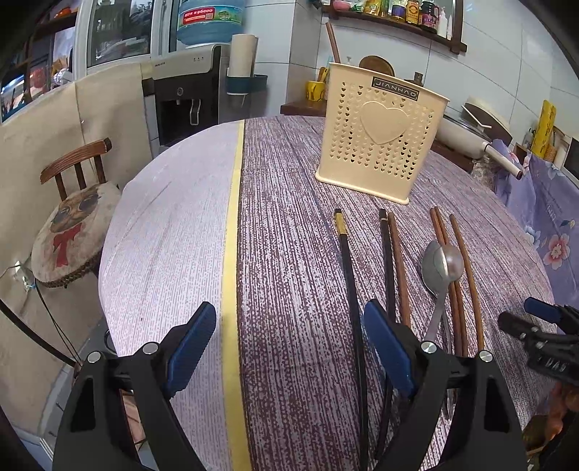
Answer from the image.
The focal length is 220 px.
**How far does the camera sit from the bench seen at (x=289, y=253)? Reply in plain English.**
The camera is 0.184 meters from the bench seen at (x=289, y=253).

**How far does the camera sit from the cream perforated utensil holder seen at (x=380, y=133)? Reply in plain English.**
The camera is 0.214 meters from the cream perforated utensil holder seen at (x=380, y=133).

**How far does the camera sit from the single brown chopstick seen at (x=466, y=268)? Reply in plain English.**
The camera is 0.187 meters from the single brown chopstick seen at (x=466, y=268).

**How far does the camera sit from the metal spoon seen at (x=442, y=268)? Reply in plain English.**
The camera is 0.161 meters from the metal spoon seen at (x=442, y=268).

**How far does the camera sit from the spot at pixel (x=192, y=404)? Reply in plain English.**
The camera is 0.092 meters from the spot at pixel (x=192, y=404).

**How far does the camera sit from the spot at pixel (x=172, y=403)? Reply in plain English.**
The camera is 0.089 meters from the spot at pixel (x=172, y=403).

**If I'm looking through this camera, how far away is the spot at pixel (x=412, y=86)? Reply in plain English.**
The depth is 0.164 meters.

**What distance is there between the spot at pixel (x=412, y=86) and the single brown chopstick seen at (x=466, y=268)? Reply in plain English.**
0.205 meters

